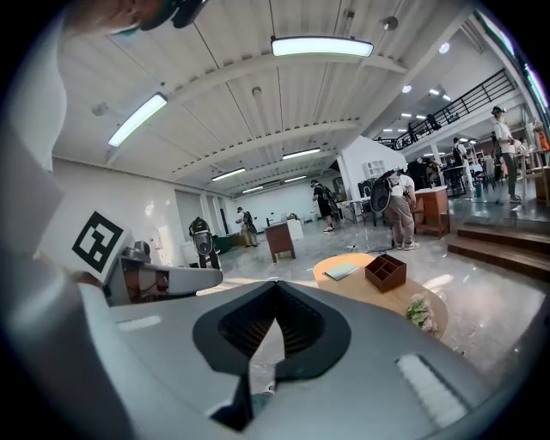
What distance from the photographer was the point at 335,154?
168.05 inches

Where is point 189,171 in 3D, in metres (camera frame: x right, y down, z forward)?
(-2.415, -1.282, 3.065)

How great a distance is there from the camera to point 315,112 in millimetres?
2225

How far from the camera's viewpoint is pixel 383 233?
2326 millimetres

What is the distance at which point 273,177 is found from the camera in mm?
4834

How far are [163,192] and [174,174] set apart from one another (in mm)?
612

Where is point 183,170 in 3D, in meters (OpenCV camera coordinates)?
(-2.634, -1.332, 3.064)

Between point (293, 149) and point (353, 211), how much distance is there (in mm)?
2833

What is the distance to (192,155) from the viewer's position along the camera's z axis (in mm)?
2670

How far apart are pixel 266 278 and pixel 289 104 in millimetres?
3090

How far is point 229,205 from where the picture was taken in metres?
4.84

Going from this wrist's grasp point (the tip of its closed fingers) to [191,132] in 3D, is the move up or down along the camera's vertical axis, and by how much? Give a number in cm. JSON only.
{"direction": "up", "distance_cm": 170.6}

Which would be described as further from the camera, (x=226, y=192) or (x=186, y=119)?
(x=226, y=192)

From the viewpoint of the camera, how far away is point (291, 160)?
14.354 ft

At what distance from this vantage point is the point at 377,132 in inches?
148.41

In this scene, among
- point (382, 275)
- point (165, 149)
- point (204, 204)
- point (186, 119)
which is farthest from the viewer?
point (204, 204)

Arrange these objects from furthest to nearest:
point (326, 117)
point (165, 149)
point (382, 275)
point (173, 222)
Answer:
point (173, 222)
point (326, 117)
point (165, 149)
point (382, 275)

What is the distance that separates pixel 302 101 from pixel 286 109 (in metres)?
0.33

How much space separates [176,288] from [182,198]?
15.533 feet

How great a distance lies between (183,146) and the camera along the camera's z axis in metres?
2.26

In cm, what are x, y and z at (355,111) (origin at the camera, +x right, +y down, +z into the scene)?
(179.7, -245.0, 219.6)

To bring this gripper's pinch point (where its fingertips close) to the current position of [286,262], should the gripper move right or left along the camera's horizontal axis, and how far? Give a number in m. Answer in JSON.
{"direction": "right", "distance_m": 0.192}

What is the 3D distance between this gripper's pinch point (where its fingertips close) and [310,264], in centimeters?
218.5

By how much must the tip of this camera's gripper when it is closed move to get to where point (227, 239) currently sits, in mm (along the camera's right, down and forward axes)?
(-1731, 700, 4218)

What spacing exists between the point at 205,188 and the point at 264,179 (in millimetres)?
2209

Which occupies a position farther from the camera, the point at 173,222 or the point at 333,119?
the point at 173,222

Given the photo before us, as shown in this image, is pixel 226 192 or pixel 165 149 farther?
pixel 226 192
